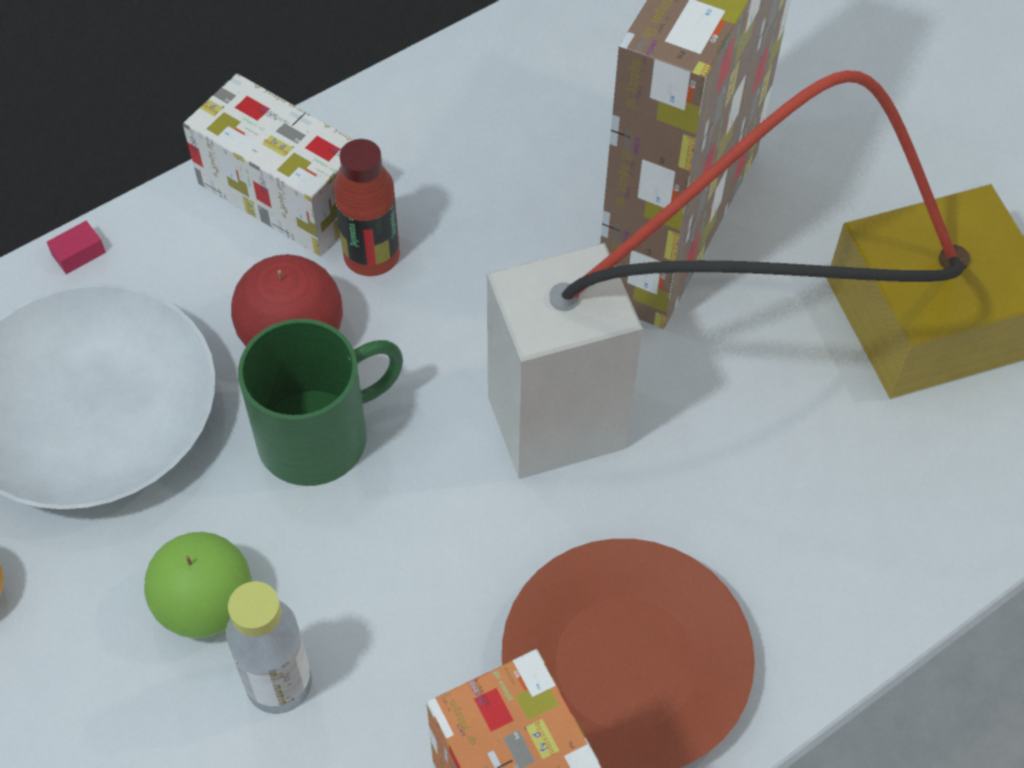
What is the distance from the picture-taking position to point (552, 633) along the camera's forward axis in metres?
1.05

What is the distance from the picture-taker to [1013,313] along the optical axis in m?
1.11

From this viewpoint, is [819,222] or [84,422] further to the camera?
[819,222]

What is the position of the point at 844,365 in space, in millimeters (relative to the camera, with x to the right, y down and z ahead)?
(248, -14, 1171)

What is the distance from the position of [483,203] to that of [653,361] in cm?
19.6

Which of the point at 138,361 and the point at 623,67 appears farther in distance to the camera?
the point at 138,361

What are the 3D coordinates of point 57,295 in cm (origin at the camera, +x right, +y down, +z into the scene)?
(-33.5, -6.5, 115.5)

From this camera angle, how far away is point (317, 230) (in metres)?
1.19

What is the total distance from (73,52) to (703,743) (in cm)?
98.0

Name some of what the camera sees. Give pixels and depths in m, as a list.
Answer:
- mug [306, 384]: 1.142 m
- box [682, 128]: 0.996 m

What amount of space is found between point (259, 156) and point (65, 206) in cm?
62.7

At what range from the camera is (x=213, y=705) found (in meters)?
1.03

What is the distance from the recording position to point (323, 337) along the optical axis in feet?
3.56

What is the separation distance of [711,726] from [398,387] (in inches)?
13.35

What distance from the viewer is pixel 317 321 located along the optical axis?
1.07 m

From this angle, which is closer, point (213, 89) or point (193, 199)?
point (193, 199)

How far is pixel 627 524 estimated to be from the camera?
3.608ft

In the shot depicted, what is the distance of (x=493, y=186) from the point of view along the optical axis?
4.124 feet
